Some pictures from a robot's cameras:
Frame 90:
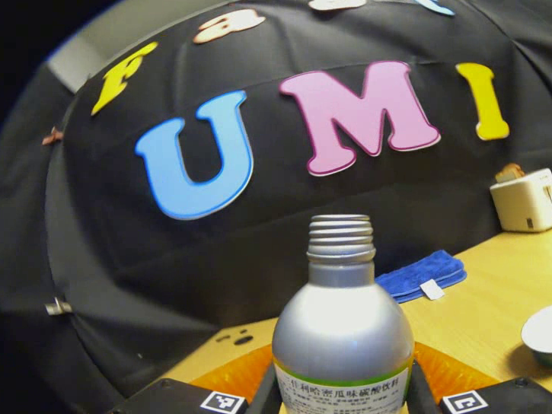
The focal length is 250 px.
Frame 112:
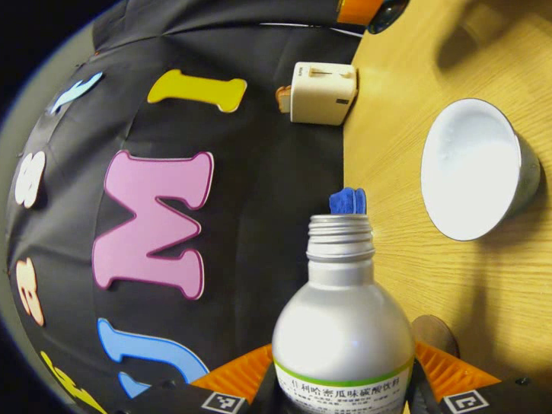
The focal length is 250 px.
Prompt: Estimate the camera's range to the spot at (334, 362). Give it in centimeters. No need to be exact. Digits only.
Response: 7

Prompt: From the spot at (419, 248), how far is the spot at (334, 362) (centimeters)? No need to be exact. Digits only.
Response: 18

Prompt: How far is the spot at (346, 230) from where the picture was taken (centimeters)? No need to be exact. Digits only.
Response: 9

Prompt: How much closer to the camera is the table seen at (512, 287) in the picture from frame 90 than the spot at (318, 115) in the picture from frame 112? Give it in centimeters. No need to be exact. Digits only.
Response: 36

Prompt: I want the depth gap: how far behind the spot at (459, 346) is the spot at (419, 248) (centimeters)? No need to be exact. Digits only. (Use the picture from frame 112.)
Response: 9

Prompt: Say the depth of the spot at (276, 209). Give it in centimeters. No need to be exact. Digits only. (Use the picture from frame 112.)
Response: 53

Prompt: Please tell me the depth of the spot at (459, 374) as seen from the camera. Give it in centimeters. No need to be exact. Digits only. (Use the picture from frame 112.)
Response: 6

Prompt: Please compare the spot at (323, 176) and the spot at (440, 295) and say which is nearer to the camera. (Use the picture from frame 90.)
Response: spot at (440, 295)

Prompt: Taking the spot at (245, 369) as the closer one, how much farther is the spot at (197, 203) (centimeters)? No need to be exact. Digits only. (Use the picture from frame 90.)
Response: 45

